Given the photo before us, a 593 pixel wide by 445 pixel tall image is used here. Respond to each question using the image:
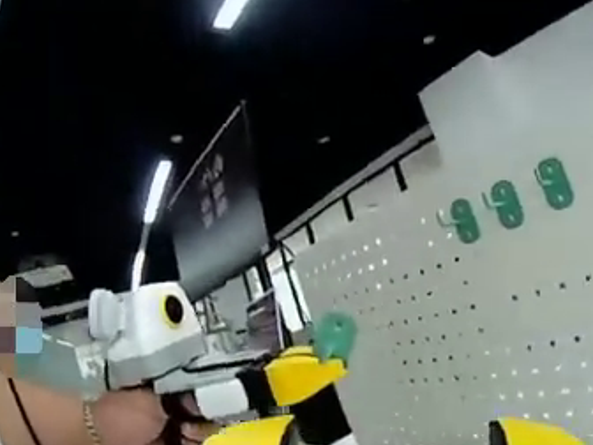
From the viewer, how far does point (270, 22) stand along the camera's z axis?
2.294 metres

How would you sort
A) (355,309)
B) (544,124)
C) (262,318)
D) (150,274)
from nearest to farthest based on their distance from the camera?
1. (544,124)
2. (355,309)
3. (262,318)
4. (150,274)

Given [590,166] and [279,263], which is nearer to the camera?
[590,166]

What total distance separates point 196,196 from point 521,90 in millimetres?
2603

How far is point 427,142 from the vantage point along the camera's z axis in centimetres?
376.4

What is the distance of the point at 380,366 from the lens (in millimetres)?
477

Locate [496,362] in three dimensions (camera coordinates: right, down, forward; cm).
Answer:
(19.7, 14.3, 31.8)

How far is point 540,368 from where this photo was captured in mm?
275

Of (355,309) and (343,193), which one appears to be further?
(343,193)

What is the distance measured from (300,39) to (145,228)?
2967 mm

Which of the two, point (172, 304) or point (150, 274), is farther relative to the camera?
point (150, 274)

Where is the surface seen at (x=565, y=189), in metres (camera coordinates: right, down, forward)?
(0.216, -0.031, 0.246)

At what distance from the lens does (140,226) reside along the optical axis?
14.257 ft

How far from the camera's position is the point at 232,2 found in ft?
5.578

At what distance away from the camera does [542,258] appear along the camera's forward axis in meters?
0.271

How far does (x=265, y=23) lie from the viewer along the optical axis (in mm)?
2309

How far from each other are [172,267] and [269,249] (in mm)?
5179

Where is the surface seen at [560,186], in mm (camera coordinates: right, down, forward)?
(213, -34, 250)

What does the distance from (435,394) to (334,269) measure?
22.7cm

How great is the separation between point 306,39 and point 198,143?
134.8 cm

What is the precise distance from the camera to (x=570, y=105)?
0.233 meters

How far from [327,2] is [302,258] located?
86.62 inches

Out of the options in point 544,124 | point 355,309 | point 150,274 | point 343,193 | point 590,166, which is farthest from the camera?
point 150,274
